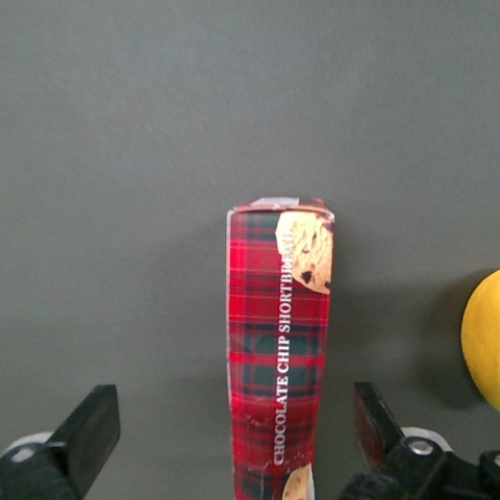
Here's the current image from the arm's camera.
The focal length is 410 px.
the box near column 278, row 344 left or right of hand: right
